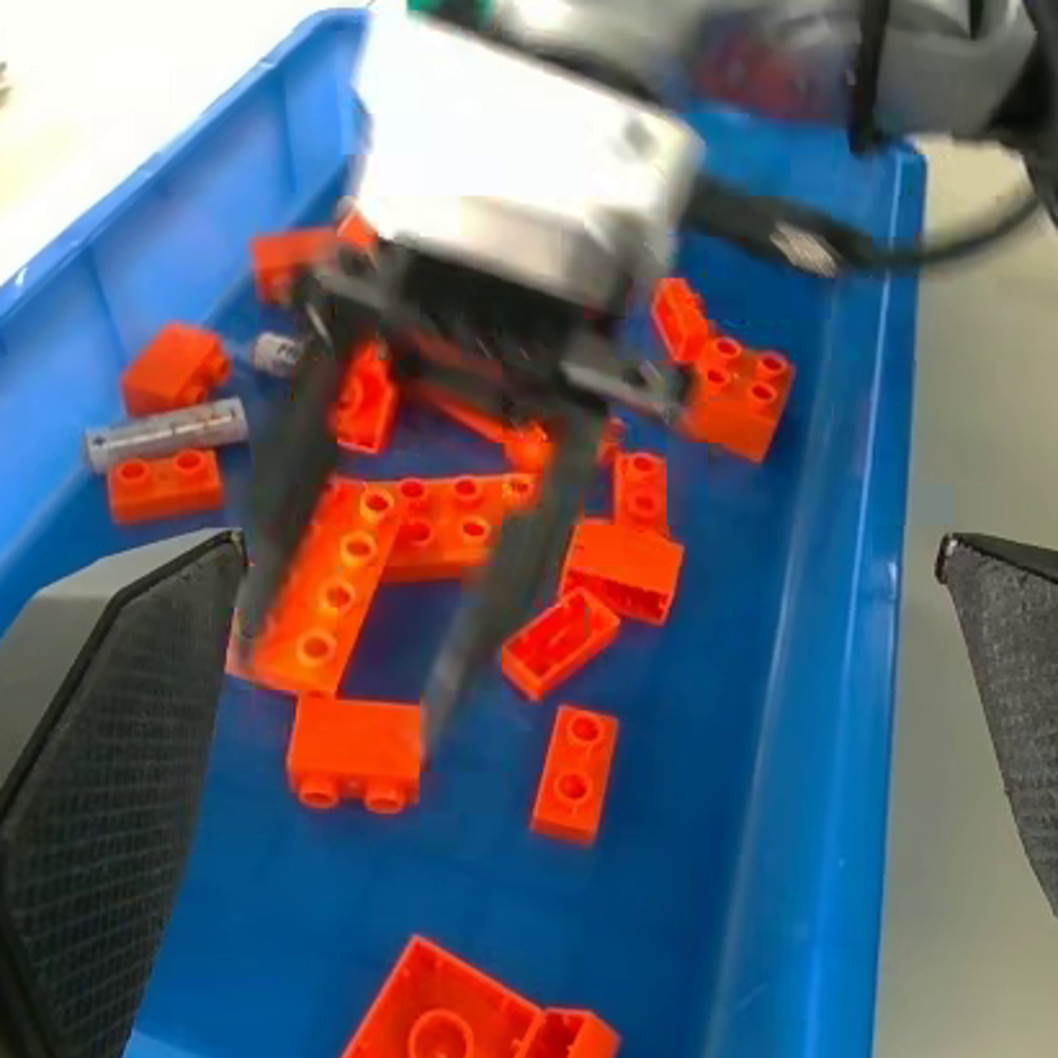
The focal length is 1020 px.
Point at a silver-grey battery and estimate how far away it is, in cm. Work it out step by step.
Pixel: (207, 426)
Endpoints: (85, 453), (246, 417)
Span in the image = sqrt((246 - 85)^2 + (453 - 417)^2) = 165 px
Physical span: about 4.4 cm
Distance from the camera = focal length * physical span / span in the image = 1020 * 4.4 / 165 = 27.2 cm
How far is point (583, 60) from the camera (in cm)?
17.5
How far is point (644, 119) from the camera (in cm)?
17.3
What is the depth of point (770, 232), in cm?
21.2
